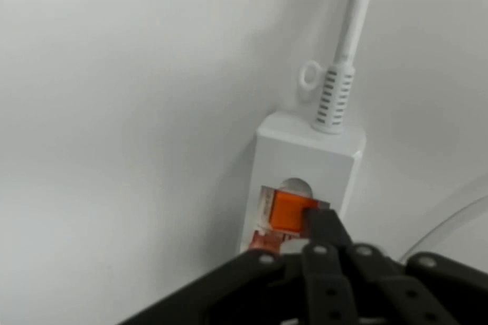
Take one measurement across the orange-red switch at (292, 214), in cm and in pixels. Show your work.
Actual size ~ 1.8 cm
Edges: (288, 231), (297, 195)
Size in the image = sqrt((297 - 288)**2 + (231 - 195)**2) = 37 px
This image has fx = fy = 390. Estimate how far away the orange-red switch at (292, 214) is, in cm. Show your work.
Depth = focal length * actual size / size in the image = 390 * 1.8 / 37 = 19.0 cm
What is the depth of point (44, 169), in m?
0.277
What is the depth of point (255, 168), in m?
0.198
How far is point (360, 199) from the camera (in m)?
0.214
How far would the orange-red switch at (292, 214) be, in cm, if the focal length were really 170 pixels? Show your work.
Depth = focal length * actual size / size in the image = 170 * 1.8 / 37 = 8.3 cm
